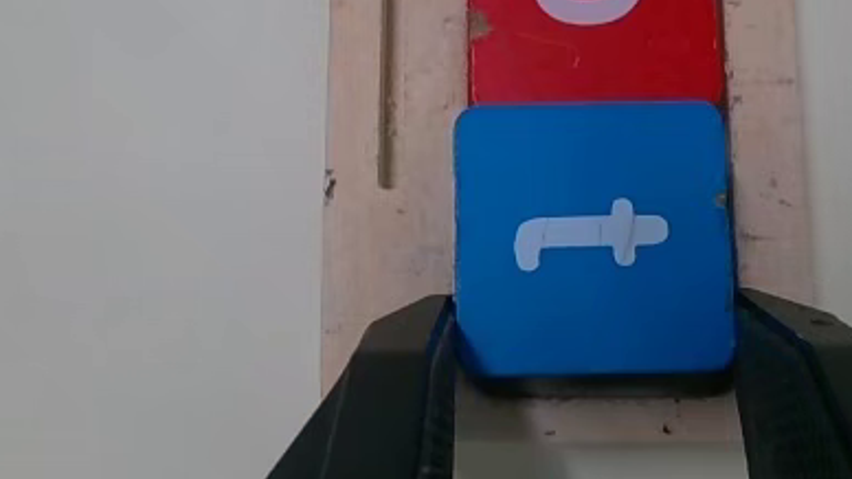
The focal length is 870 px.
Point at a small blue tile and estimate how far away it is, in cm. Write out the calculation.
Pixel: (593, 236)
Endpoints: (457, 242), (729, 237)
Apparent size = √((729 − 457)² + (242 − 237)²) = 272 px
True size ≈ 3.2 cm
Depth = focal length × true size ÷ apparent size = 870 × 3.2 ÷ 272 = 10.2 cm
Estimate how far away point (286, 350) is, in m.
0.12
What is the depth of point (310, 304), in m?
0.12
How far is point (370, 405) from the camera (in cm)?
7.3
